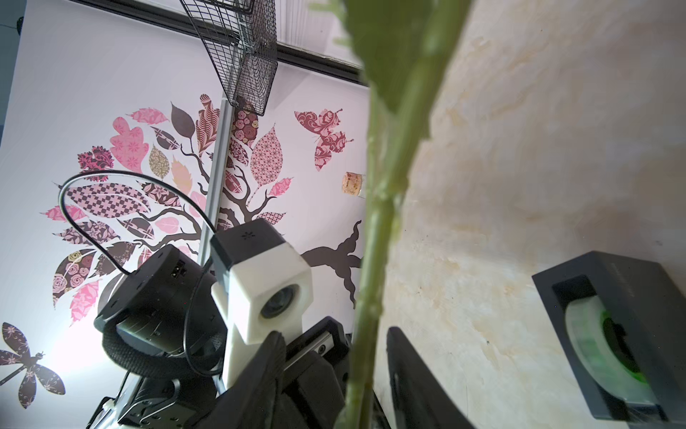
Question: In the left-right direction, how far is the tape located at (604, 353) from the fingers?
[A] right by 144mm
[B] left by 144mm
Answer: A

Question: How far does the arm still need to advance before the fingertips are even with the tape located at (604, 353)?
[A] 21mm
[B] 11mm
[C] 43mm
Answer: A

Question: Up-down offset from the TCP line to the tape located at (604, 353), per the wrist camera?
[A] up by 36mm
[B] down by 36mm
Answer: B

